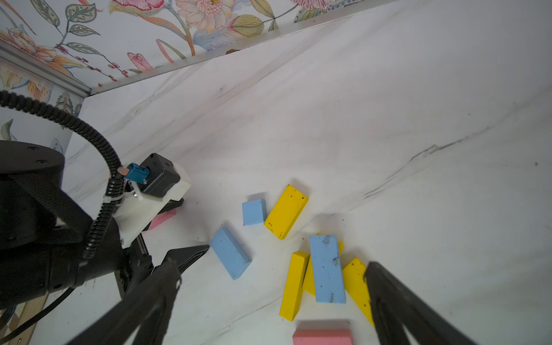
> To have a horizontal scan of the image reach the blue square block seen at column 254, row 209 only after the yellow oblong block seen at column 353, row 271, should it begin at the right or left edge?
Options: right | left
right
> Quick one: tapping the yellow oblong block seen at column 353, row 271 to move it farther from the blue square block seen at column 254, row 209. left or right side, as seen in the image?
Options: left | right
left
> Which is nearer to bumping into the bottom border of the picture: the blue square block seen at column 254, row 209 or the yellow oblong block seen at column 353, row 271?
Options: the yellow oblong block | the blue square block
the yellow oblong block
